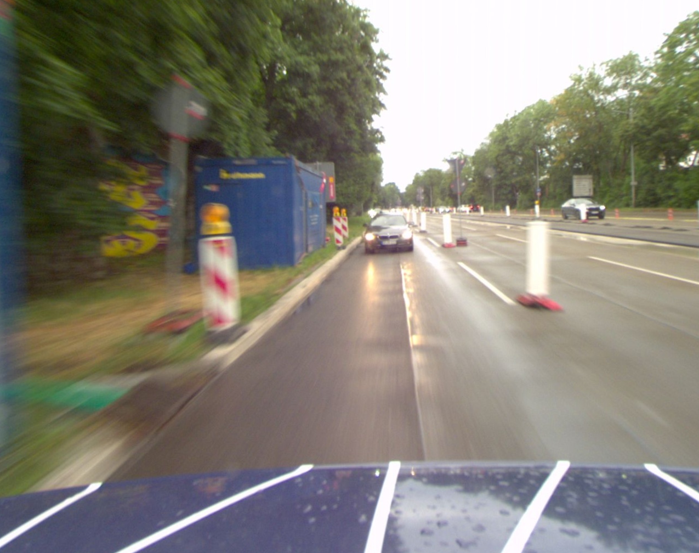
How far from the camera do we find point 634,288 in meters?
8.79

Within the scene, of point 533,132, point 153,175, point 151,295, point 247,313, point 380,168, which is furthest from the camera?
point 533,132

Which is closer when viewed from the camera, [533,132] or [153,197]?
[153,197]

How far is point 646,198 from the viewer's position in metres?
44.7

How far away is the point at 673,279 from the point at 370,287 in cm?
615

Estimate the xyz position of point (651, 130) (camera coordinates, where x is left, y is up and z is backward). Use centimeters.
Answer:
(-2736, 1296, -4146)

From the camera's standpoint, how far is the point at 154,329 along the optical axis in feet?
22.5

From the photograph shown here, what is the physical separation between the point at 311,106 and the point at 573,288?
71.6ft

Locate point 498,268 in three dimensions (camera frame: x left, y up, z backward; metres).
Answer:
(-3.89, 0.20, -12.69)

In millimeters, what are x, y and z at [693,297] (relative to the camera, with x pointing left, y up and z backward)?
(-5729, -355, -7870)

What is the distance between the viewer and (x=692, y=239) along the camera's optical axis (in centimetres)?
1714

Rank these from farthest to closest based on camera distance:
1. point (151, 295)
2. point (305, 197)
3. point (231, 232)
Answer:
point (305, 197)
point (231, 232)
point (151, 295)

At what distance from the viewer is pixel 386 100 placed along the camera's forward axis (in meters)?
42.3

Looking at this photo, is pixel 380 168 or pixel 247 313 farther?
pixel 380 168

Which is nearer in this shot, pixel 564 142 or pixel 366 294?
pixel 366 294

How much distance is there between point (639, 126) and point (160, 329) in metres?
44.9

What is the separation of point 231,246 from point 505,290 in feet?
22.3

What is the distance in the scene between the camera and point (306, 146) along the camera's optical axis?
3114 cm

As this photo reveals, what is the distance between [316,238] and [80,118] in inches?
381

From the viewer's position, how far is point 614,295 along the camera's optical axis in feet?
27.3

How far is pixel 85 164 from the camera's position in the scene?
8334mm

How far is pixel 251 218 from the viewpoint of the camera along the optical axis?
1251 cm

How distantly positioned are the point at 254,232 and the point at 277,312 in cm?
487
